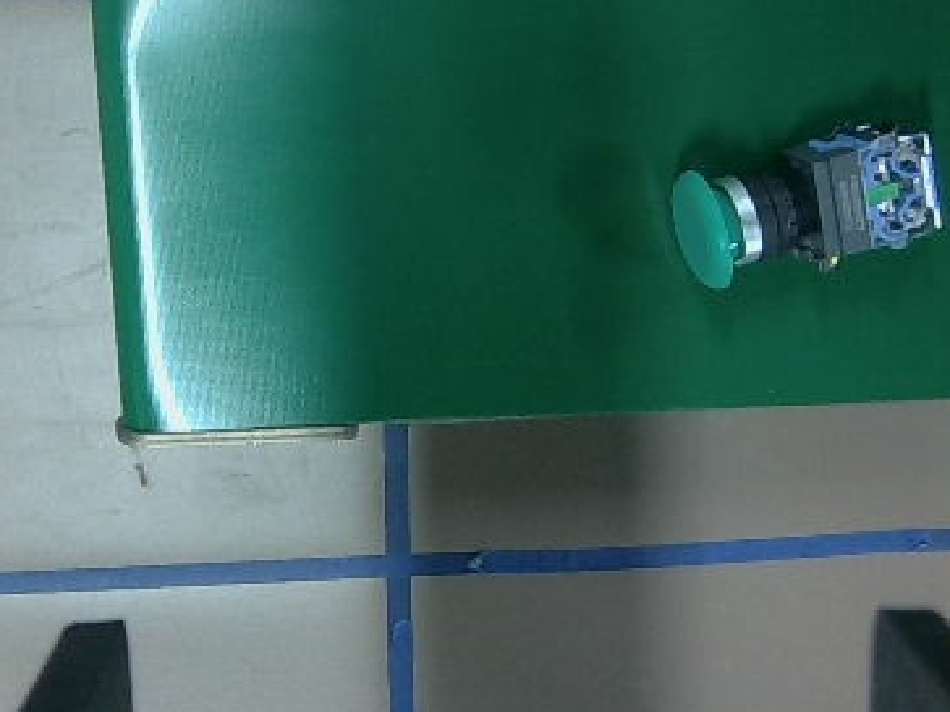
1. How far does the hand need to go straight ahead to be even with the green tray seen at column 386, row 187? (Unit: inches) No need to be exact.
9 inches forward.
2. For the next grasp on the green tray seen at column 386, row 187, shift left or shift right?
The green tray seen at column 386, row 187? left.
